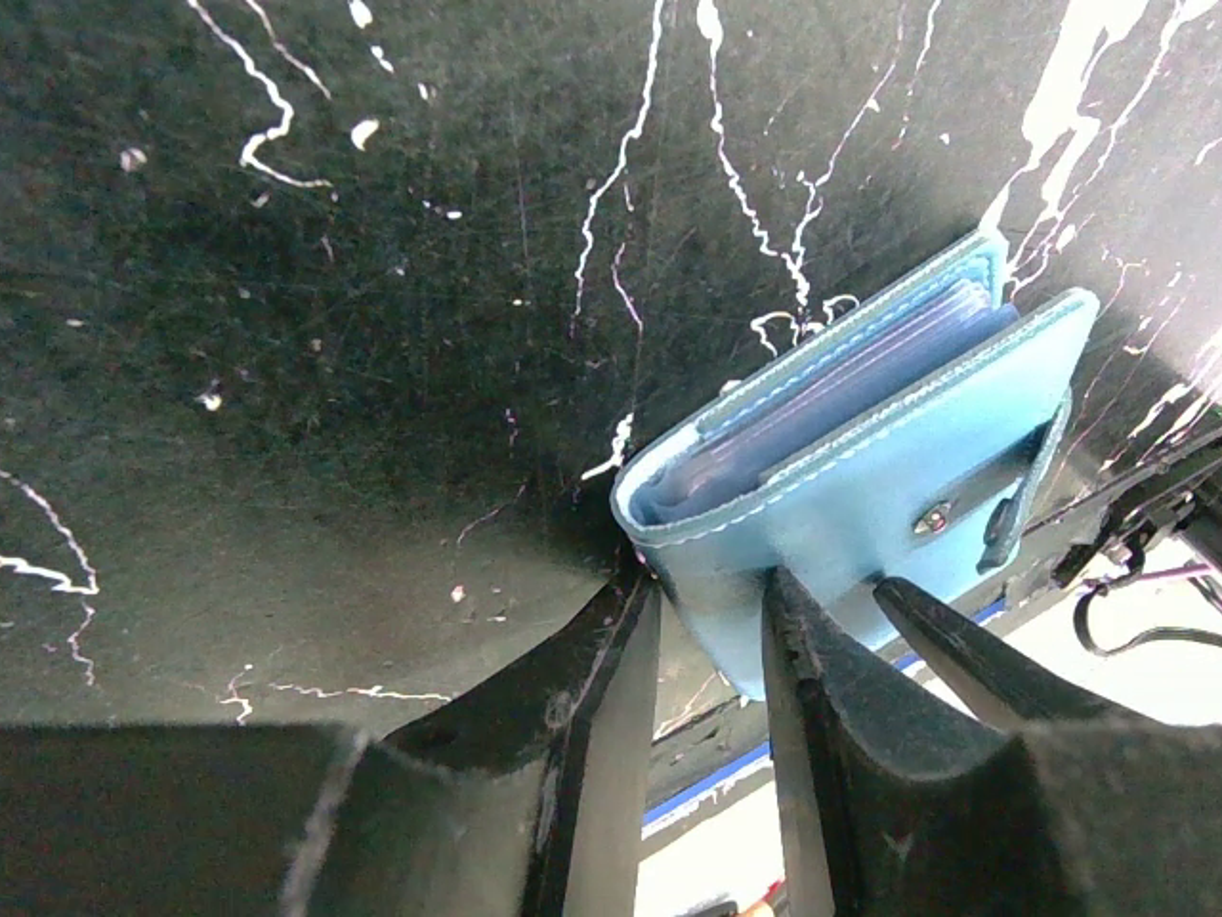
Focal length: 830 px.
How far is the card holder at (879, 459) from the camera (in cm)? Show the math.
Real size ≈ 7.8 cm
Edge pixels: (675, 603), (1087, 336)
Size in the image = √((1087 - 675)² + (603 - 336)²) = 491 px
Distance from the camera = focal length × real size / size in the image = 830 × 7.8 / 491 = 13.2 cm
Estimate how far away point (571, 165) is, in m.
0.080
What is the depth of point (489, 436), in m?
0.101
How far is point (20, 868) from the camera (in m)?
0.030
